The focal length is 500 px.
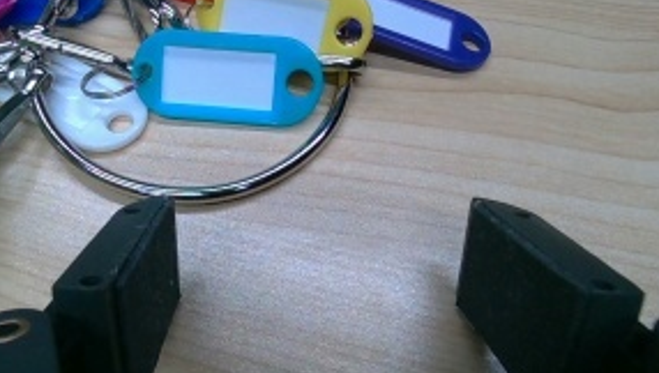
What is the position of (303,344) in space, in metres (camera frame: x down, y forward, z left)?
(0.033, 0.102, 0.006)

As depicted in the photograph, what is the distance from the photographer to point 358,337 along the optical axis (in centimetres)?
10.4

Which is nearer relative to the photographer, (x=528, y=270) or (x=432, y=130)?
(x=528, y=270)

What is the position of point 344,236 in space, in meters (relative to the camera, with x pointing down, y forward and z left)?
(0.011, 0.116, -0.003)

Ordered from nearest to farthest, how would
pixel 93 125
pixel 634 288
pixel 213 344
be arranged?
pixel 634 288
pixel 213 344
pixel 93 125

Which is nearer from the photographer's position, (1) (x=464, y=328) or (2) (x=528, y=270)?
(2) (x=528, y=270)

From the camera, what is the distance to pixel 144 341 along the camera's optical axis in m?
0.07

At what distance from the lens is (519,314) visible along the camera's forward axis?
0.253ft

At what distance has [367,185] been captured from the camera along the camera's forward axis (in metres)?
0.12

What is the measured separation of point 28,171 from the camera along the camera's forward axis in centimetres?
11.6

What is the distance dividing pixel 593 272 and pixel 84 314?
6.7 cm

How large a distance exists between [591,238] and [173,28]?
0.386ft

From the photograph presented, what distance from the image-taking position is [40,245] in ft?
0.35

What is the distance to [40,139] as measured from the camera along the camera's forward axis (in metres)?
0.12

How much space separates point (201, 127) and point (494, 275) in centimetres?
7.9

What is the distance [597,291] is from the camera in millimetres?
65

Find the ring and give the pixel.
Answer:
[229,187]

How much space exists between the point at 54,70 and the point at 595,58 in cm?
15.1
